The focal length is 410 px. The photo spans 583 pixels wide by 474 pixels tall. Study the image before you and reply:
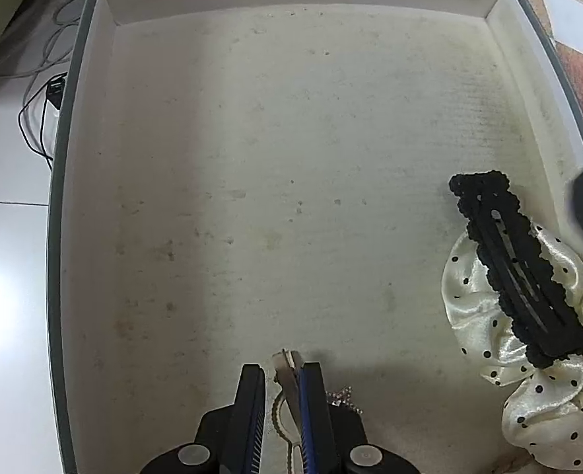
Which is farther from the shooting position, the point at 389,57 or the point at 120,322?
the point at 389,57

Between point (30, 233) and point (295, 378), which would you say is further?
point (30, 233)

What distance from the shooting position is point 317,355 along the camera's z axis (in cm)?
14.0

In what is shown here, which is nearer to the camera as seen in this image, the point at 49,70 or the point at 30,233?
the point at 30,233

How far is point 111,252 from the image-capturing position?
0.147m

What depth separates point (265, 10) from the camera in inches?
7.20

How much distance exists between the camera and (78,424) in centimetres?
10.8

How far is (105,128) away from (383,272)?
131 mm

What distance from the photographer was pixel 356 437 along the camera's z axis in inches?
3.40

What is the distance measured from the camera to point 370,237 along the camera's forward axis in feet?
0.501

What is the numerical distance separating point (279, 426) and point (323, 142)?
0.110 metres

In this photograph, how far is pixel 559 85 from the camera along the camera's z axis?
0.490 feet

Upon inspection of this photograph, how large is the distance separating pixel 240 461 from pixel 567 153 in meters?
0.179

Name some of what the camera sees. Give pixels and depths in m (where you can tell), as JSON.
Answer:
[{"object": "thin braided cord", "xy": [292, 448]}, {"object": "tray", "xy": [80, 150], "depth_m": 0.137}, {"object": "slim metal hair clip", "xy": [288, 381]}]

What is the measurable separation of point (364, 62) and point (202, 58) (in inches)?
2.94

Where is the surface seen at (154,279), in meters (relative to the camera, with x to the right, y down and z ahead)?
(-0.051, 0.015, 0.145)

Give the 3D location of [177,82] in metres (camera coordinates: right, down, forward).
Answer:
(-0.051, -0.070, 0.169)

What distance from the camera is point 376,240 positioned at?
153mm
